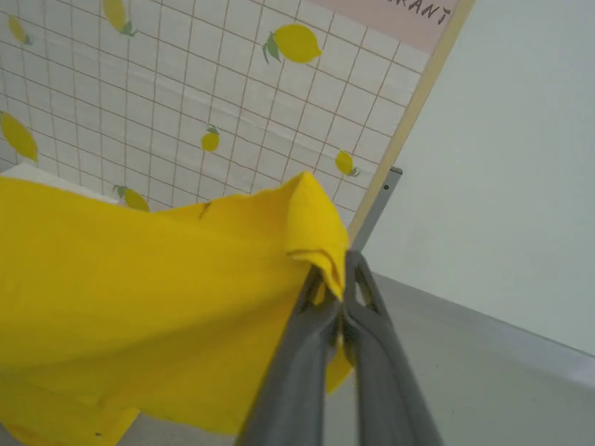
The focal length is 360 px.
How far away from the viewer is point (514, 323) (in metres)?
0.831

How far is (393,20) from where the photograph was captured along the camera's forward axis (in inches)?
16.78

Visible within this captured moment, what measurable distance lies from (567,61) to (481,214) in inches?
12.01

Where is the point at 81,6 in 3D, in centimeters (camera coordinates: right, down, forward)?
(-30.9, -31.0, 52.0)

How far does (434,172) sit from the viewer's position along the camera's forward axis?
0.677 meters

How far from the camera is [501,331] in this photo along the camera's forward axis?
0.830m

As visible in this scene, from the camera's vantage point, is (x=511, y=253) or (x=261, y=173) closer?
(x=261, y=173)

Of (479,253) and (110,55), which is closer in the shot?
(110,55)

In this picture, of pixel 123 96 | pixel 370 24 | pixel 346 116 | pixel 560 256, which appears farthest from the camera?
pixel 560 256

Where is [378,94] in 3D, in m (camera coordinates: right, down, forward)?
(0.111, -0.176, 0.477)

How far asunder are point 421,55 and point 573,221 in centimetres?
49.6

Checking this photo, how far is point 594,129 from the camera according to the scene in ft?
1.823

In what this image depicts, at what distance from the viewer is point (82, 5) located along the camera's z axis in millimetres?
518

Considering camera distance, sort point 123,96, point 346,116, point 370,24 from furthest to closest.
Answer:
point 123,96
point 346,116
point 370,24

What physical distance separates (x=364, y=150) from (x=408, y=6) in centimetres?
19.1

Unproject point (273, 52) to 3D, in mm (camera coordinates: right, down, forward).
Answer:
(-32, -233, 486)

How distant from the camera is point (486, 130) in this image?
0.610 metres

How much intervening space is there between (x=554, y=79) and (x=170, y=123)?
2.051 ft

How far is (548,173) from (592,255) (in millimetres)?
230

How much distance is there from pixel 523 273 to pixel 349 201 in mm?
477

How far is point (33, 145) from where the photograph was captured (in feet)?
2.230

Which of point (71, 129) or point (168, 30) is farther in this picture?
point (71, 129)

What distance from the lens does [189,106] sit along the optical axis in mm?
563
